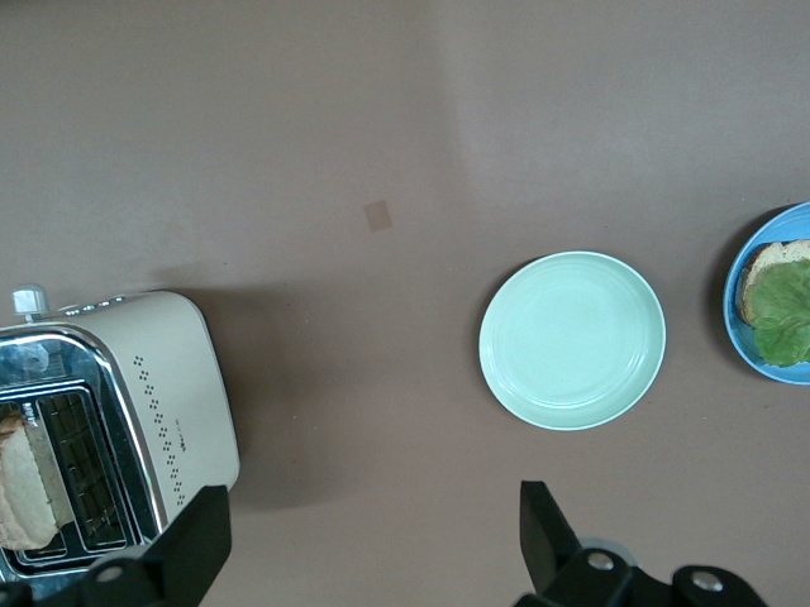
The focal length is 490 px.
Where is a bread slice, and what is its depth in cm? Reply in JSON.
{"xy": [775, 253], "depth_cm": 50.5}
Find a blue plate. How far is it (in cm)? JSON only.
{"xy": [572, 338], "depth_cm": 54.0}
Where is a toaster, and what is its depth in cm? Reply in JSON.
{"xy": [117, 373], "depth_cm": 38.1}
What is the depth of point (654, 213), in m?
0.516
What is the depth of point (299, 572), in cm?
61.9
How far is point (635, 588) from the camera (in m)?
0.099
